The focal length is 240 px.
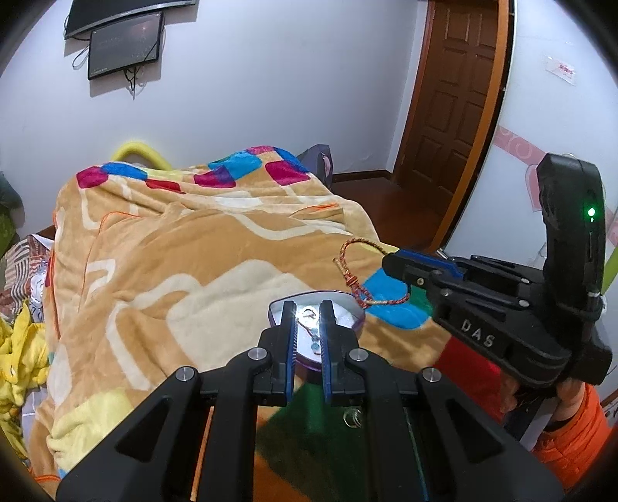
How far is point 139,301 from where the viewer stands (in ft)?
0.761

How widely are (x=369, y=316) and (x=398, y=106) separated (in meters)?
2.084

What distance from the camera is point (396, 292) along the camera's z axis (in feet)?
0.997

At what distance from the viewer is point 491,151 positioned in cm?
78.7

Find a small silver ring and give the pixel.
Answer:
(307,311)

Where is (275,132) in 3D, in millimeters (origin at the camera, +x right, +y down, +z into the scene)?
(-218, -740, 1371)

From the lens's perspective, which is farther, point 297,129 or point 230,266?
point 297,129

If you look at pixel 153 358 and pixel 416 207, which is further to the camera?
pixel 416 207

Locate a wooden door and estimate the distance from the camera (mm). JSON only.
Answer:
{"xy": [460, 97], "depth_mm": 1229}

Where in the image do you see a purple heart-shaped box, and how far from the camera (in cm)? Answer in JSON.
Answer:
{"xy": [350, 313], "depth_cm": 23.8}

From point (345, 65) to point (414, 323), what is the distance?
1.671 m

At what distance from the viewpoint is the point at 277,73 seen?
110.3 cm

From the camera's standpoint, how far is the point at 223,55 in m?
0.883

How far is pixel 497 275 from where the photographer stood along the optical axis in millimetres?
132

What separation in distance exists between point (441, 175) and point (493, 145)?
906mm

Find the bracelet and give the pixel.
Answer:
(353, 278)

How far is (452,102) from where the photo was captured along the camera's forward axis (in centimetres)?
130.6

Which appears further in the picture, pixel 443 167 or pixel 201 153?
pixel 443 167

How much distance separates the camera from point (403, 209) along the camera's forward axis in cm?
175.9

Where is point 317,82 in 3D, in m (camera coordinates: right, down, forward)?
(0.053, -1.074, 1.261)

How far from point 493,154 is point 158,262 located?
1252mm

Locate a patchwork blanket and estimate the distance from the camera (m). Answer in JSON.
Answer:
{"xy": [173, 270], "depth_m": 0.267}
